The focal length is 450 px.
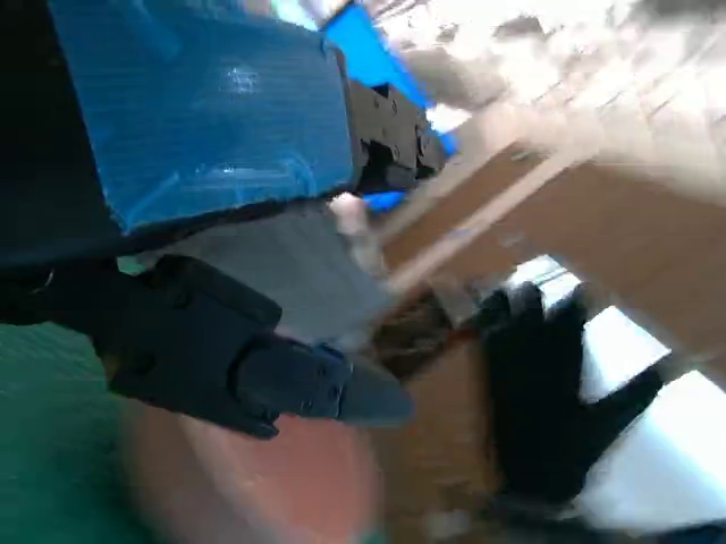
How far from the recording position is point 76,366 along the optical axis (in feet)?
1.019

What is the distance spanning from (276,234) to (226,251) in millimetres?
133

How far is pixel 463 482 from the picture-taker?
6.747 feet

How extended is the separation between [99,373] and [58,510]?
0.349 ft

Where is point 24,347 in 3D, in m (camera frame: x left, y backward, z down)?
(0.219, -0.286, 0.047)

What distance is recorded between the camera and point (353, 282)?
120.6 cm

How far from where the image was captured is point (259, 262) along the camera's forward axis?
1.157 m

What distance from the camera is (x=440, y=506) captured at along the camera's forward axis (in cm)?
202.2

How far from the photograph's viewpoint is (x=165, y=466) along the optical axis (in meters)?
0.265

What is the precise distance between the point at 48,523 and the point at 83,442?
0.174 ft

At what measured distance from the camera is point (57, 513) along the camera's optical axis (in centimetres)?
23.7

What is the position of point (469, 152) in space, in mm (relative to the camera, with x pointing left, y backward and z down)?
(-1126, -4657, -1285)

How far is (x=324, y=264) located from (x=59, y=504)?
0.955 meters

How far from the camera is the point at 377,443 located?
257.8 centimetres

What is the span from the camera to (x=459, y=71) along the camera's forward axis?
454.2 centimetres

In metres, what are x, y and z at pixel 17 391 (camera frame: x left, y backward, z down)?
(0.205, -0.263, 0.070)
